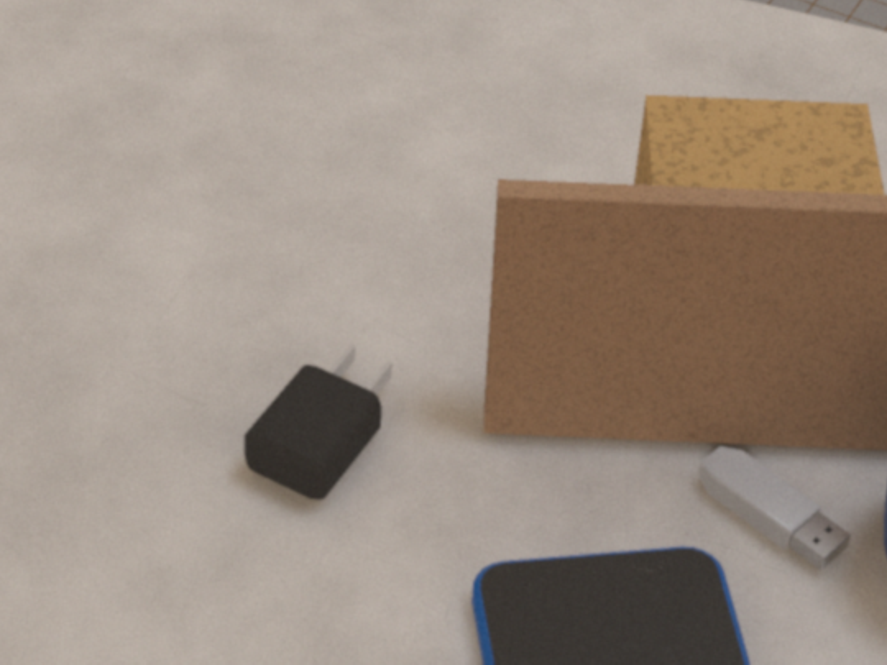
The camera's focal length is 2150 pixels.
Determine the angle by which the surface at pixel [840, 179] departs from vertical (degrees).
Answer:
~90 deg
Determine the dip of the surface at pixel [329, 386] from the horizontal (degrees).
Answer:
~0 deg
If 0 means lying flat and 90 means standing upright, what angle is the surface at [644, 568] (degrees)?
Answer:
~0 deg
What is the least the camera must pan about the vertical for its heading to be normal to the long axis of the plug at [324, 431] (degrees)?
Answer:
~61 deg
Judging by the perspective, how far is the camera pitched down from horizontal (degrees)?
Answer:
~46 deg
